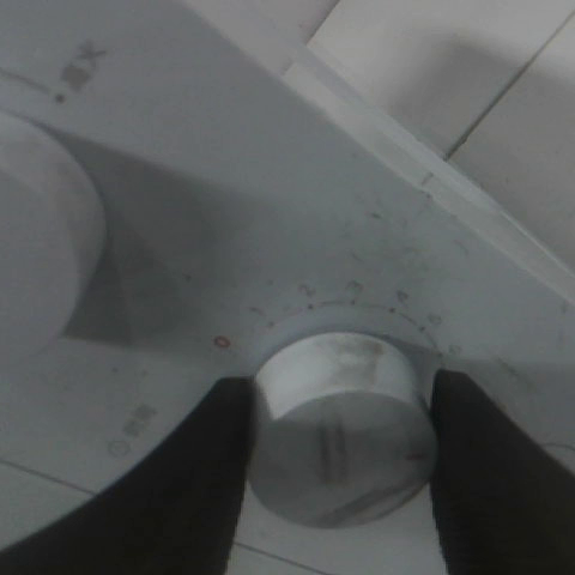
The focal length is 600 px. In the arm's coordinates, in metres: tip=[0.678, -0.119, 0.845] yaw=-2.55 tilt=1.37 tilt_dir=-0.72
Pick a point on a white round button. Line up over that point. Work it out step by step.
White round button: pixel (28, 215)
Where the gripper would land: (336, 420)
Gap right in the image ≈ 0.012 m, after correcting for the viewing angle (in raw pixels, the point is left of the landing spot)
Gap up in the image ≈ -0.005 m, after correcting for the viewing angle (in raw pixels, the point is above the landing spot)
Image right, in the arm's axes = (cos(yaw), sin(yaw)) = (cos(-2.55), sin(-2.55)) = (-0.830, -0.558)
Image up, in the arm's axes = (-sin(yaw), cos(yaw)) = (0.558, -0.830)
Move = gap right · image right + gap up · image up = 0.012 · (-0.830, -0.558) + (-0.005) · (0.558, -0.830) = (-0.013, -0.003) m
New position = tip + move = (0.678, -0.119) + (-0.013, -0.003) = (0.665, -0.122) m
Length of the move = √((-0.013)² + (-0.003)²) = 0.013 m
Lined up before the move (within 0.02 m)? 0.013 < 0.02, so yes
